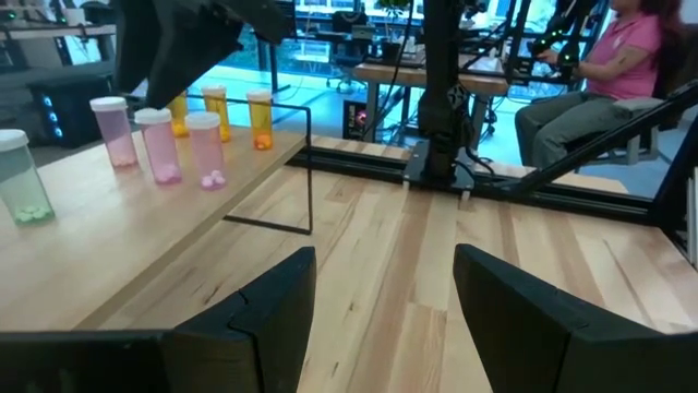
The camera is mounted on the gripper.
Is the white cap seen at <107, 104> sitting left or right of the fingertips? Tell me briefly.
The white cap seen at <107, 104>? left.
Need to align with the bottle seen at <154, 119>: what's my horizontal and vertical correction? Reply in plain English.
17.2 centimetres left and 2.0 centimetres up in the end effector's frame.
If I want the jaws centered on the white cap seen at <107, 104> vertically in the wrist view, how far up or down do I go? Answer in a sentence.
Nudge it 3.0 centimetres up.
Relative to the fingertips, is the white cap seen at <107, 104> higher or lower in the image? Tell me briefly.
The white cap seen at <107, 104> is higher in the image.
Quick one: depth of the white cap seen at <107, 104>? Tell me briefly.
About 30.4 centimetres.
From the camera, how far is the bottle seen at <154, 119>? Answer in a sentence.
I'd estimate 28.4 centimetres.
